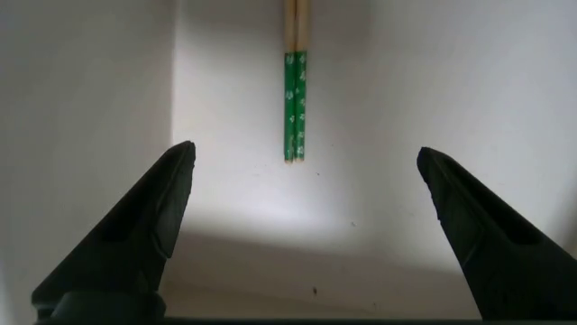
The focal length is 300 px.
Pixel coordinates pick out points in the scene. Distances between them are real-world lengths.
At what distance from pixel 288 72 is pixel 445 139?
0.386 ft

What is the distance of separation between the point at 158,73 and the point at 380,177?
163 mm

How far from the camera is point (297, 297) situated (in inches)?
10.67

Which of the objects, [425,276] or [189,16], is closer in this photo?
[189,16]

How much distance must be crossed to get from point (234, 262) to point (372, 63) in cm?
19.1

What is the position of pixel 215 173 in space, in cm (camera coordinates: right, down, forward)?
(-5.3, 0.9, 22.0)

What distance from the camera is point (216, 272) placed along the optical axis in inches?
10.23

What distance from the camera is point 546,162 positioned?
0.21 meters

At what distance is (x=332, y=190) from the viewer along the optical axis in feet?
0.73

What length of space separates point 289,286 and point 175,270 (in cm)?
10.2

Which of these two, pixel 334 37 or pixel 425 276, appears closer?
pixel 334 37

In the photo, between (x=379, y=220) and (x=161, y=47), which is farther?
(x=379, y=220)

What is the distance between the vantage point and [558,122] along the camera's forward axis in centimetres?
19.6

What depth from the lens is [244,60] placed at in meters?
0.19

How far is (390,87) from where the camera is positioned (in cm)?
19.1

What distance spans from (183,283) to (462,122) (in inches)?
10.12

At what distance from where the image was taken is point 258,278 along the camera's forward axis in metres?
0.26

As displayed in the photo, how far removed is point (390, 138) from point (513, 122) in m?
0.08

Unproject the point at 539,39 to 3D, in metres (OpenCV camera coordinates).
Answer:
(0.152, -0.074, 0.177)

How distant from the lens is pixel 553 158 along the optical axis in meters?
0.21

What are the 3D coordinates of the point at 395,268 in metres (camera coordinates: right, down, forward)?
(0.092, 0.091, 0.250)
